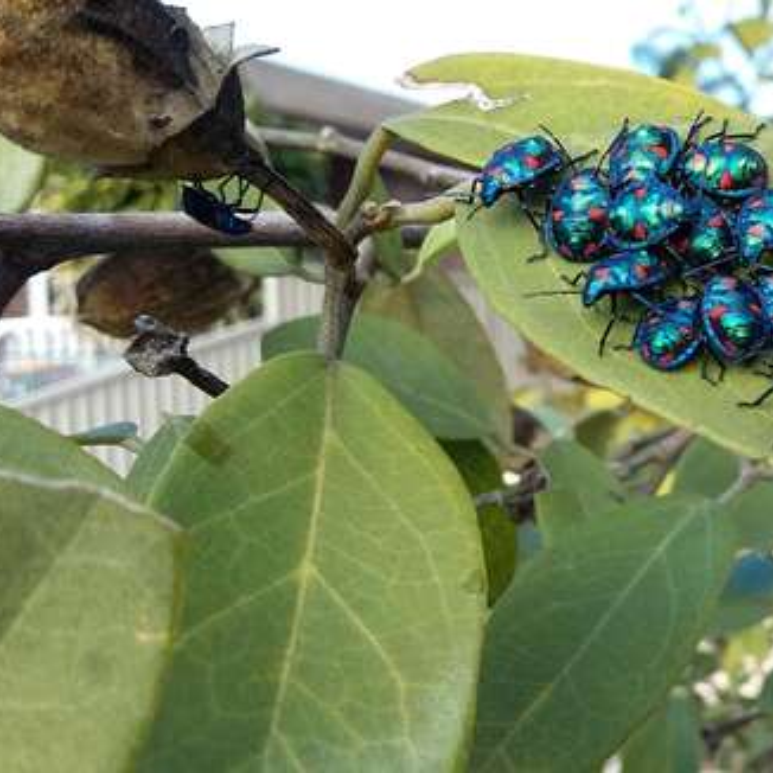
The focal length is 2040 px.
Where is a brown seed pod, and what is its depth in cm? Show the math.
Location: (160, 290)
Endpoints: (77, 295), (250, 285)
Span in the image = √((250 - 77)² + (295 - 285)²) = 173 px
True span ≈ 2.6 cm
Distance from the camera = focal length · true span / span in the image = 2040 · 2.6 / 173 = 30.7 cm
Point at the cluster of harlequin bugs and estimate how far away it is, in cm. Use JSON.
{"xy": [693, 259], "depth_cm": 22.3}
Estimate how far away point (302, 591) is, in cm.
19.8
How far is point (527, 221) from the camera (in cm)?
21.8
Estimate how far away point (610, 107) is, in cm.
23.3
